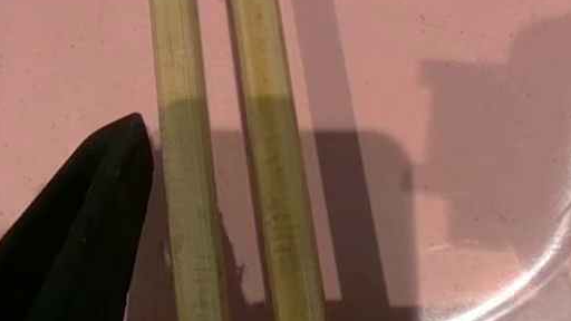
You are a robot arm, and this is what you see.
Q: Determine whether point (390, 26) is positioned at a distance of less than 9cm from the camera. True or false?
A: False
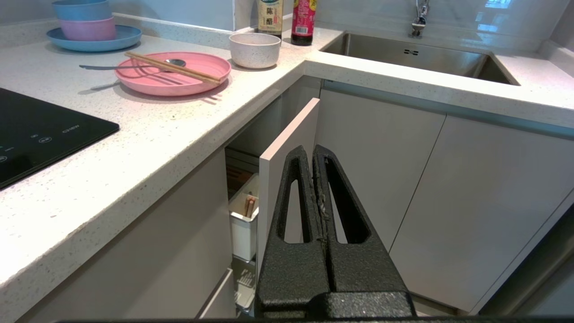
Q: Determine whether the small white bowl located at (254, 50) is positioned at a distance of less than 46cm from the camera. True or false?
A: False
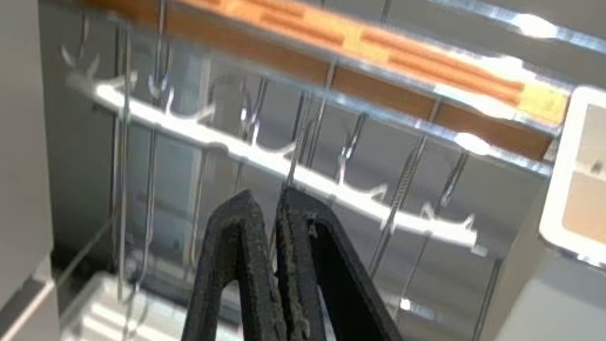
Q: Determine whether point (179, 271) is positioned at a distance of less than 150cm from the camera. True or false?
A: True
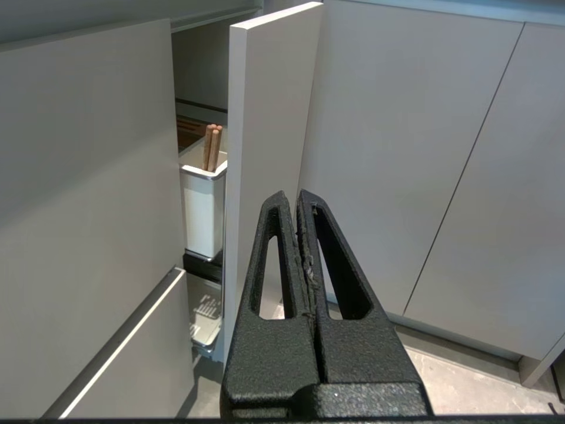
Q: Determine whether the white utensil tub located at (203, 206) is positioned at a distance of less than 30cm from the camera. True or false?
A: False
